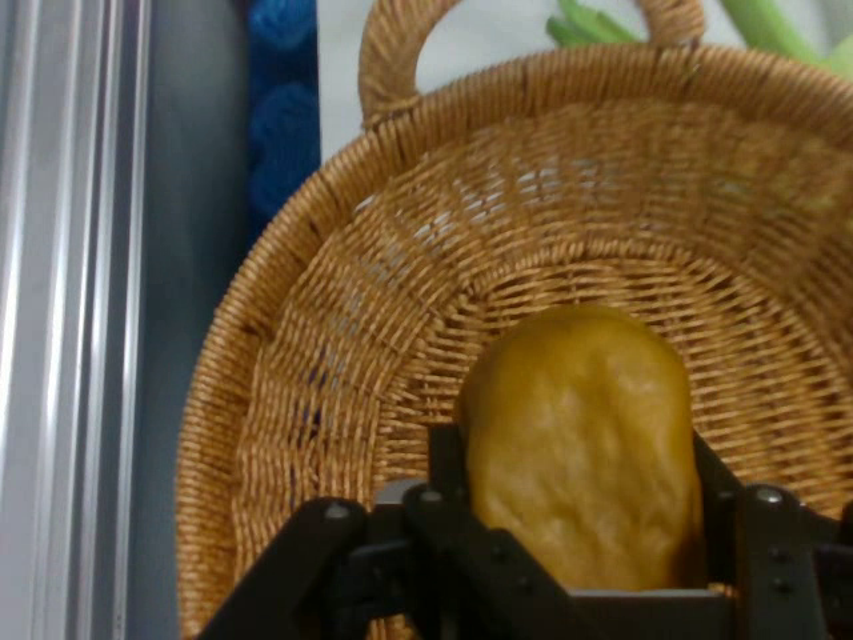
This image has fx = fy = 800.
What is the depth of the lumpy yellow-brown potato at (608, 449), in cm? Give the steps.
Actual span ≈ 4.3 cm
Opposite edges: (465, 465), (693, 440)
Apparent span = sqrt((693 - 465)^2 + (465 - 440)^2) = 229 px
Distance from the camera = focal length * actual span / apparent span = 800 * 4.3 / 229 = 15.0 cm
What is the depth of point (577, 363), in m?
0.16
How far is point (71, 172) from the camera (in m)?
0.39
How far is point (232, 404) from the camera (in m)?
0.28
